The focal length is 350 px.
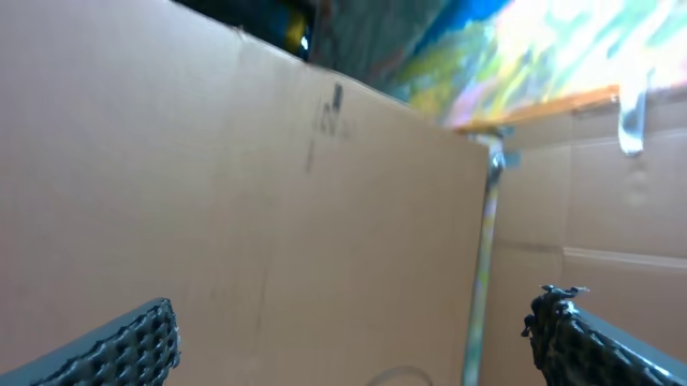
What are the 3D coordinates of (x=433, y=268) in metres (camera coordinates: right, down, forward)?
(0.248, 0.210, 0.977)

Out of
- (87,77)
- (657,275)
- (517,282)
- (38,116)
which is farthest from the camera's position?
(517,282)

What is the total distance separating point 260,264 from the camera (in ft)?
2.27

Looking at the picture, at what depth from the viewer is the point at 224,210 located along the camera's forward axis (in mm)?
654

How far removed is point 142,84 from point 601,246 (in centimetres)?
109.3

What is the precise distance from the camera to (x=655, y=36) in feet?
2.90

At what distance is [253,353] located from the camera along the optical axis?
2.215 feet

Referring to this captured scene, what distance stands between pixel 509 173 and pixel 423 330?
1.851 ft

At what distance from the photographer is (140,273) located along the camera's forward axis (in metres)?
0.57

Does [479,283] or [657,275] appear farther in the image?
[479,283]

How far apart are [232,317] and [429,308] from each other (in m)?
0.55

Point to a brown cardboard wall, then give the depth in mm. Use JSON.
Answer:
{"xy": [268, 193], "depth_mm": 705}

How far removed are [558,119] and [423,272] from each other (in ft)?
2.00

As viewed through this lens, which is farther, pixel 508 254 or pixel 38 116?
pixel 508 254

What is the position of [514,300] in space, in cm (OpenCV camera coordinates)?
(50.2, 31.6, 102.4)

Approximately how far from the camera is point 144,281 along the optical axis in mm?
574

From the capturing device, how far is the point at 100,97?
548 millimetres

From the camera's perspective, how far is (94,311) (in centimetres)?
53.4

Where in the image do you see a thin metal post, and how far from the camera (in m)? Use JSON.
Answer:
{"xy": [488, 247], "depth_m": 1.118}
